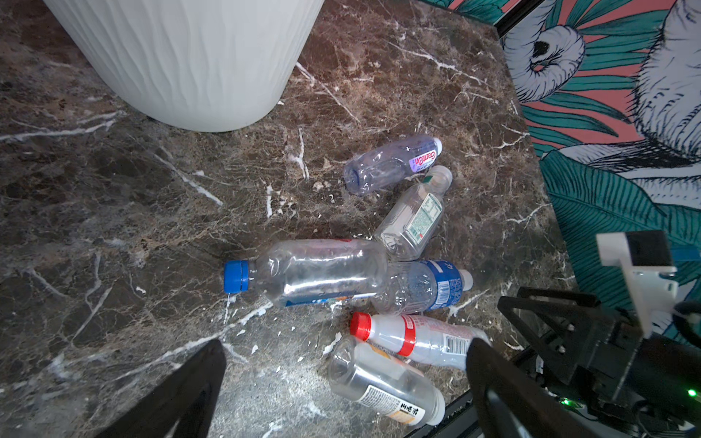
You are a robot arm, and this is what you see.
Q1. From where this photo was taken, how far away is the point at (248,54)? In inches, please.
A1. Approximately 7.7 in

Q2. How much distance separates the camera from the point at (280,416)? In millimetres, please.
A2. Approximately 271 mm

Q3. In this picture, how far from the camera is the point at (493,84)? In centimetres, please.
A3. Approximately 60.8 cm

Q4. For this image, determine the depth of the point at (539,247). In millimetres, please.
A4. Approximately 550 mm

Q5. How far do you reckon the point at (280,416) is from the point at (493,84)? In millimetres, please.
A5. Approximately 749 mm

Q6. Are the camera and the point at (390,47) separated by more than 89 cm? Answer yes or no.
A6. No

